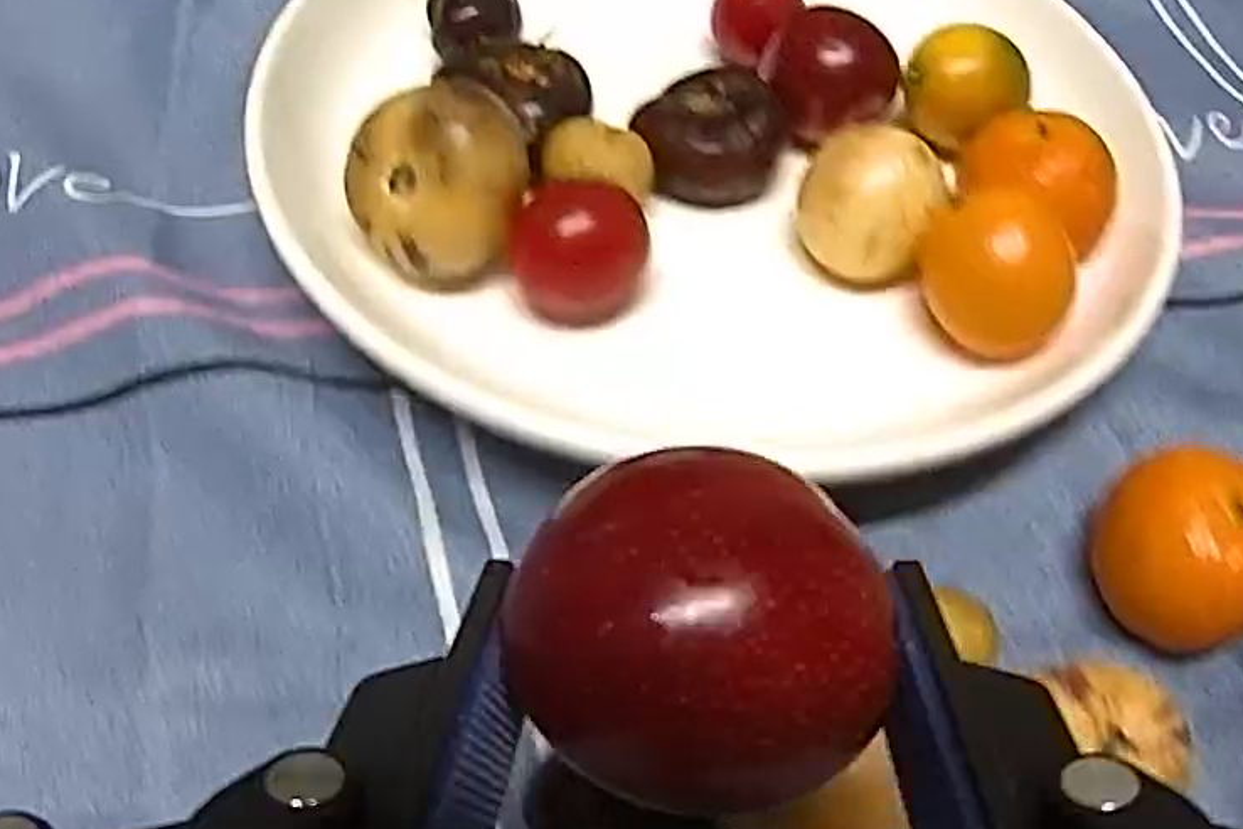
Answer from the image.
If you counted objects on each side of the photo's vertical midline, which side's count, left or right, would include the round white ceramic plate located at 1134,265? Right.
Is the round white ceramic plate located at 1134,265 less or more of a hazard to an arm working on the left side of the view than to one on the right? Less.
